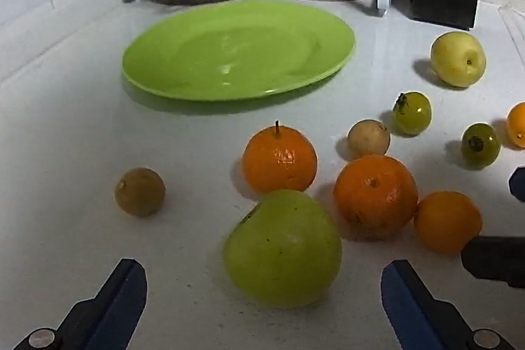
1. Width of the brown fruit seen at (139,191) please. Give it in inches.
My estimate is 1.1 inches.
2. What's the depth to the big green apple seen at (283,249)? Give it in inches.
It's roughly 5.3 inches from the lens.
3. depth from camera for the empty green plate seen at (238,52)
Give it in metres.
0.347 metres or so.
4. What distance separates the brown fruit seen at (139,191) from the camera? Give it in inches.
About 7.6 inches.
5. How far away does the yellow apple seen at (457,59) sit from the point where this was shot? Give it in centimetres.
It's 26.7 centimetres away.
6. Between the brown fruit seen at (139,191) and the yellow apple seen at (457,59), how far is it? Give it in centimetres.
~25.8 centimetres
